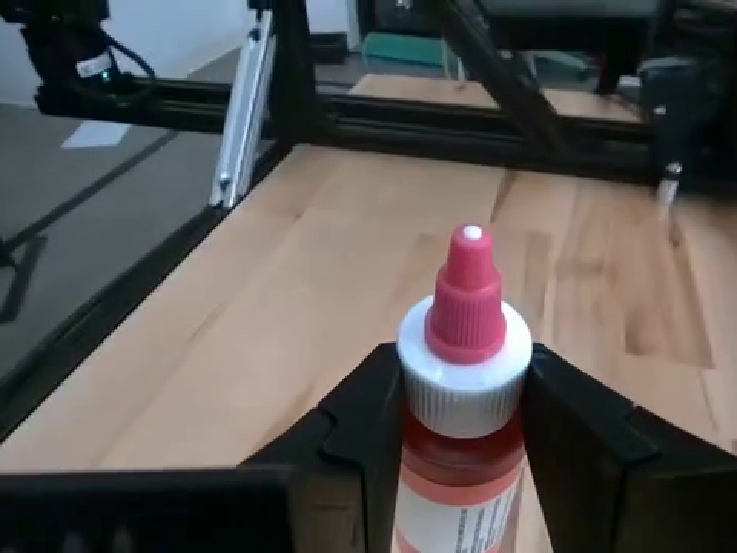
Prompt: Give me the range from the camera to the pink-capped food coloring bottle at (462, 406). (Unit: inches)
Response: 3.5 in.

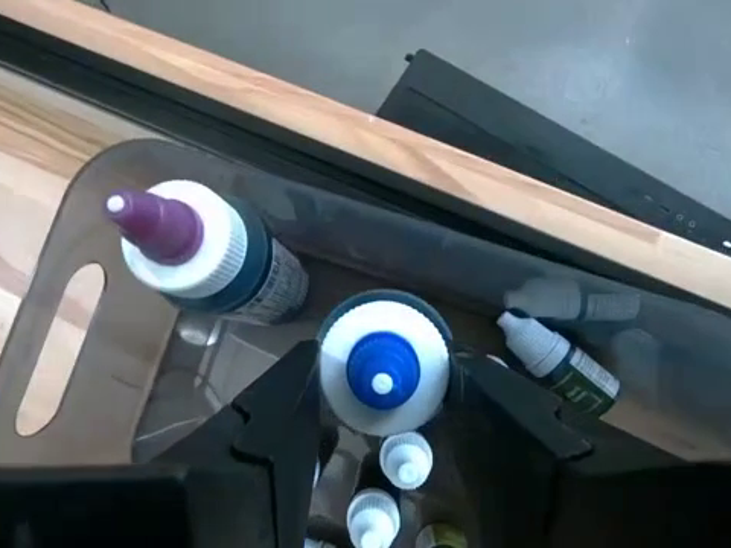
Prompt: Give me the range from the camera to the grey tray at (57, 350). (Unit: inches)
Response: 8.4 in.

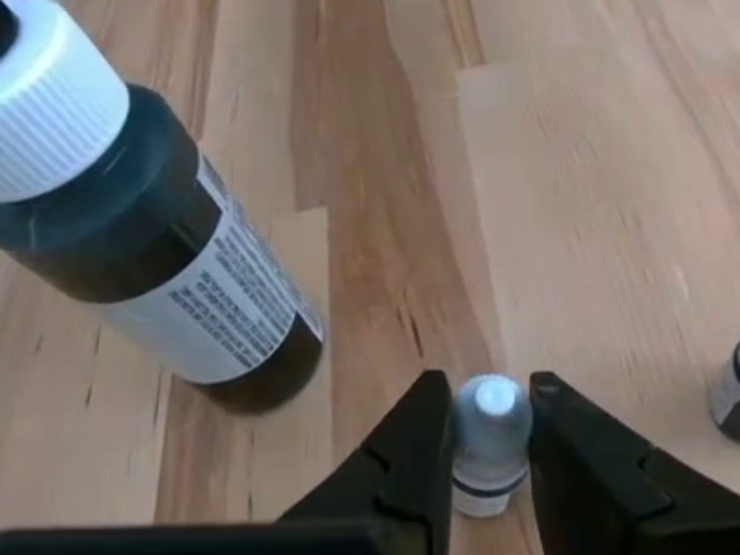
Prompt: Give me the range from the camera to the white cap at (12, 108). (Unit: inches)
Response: 3.1 in.

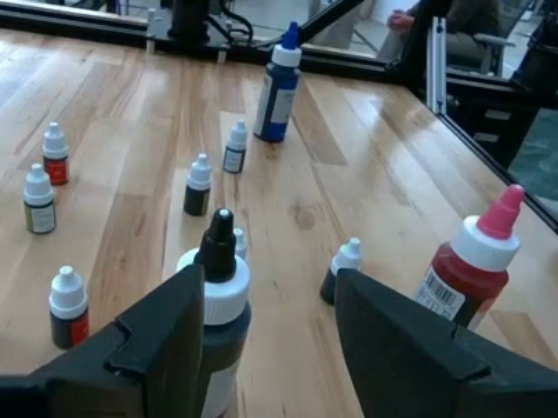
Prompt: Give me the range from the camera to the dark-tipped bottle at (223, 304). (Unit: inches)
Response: 5.9 in.

